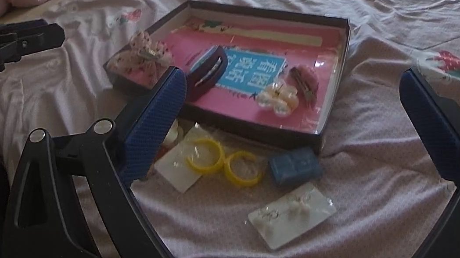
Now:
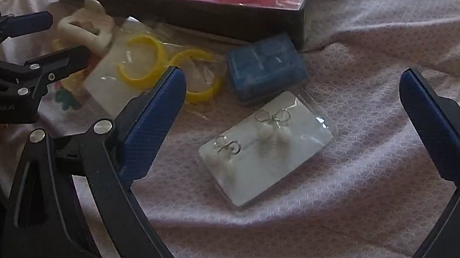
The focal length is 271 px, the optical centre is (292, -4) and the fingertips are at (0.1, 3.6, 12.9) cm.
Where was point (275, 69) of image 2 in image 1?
[301, 169]
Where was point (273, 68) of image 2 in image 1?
[301, 168]
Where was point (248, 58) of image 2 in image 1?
[284, 161]
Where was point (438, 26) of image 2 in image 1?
[415, 141]
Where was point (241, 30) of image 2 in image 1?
[277, 140]
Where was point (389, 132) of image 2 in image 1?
[373, 209]
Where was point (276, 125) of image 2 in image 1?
[301, 202]
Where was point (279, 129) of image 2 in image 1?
[303, 204]
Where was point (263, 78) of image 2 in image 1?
[293, 174]
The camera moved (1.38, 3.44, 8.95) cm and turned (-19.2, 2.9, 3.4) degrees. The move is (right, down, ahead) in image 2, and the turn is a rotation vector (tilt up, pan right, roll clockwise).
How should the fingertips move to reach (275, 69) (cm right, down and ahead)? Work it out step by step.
In image 1: (301, 169)
Lens distortion: too large to triangulate
Estimated depth ≈ 14.8 cm
Right of the camera = (x - centre x) × depth / focal length = (275 - 292) × 14.8 / 271 = -0.9 cm
Down from the camera = (y - centre y) × depth / focal length = (69 - (-4)) × 14.8 / 271 = 4.0 cm
Offset = (right, down, depth) - fingertips = (-0.9, 4.0, 14.8) - (0.1, 3.6, 12.9) = (-1.0, 0.4, 1.9) cm
Is that point where the fingertips would close? no
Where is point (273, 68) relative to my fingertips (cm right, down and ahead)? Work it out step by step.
In image 1: (301, 168)
Lens distortion: too large to triangulate
Estimated depth ≈ 14.9 cm
Right of the camera = (x - centre x) × depth / focal length = (273 - 292) × 14.9 / 271 = -1.0 cm
Down from the camera = (y - centre y) × depth / focal length = (68 - (-4)) × 14.9 / 271 = 4.0 cm
Offset = (right, down, depth) - fingertips = (-1.0, 4.0, 14.9) - (0.1, 3.6, 12.9) = (-1.1, 0.4, 2.0) cm
Is that point where the fingertips would close? no
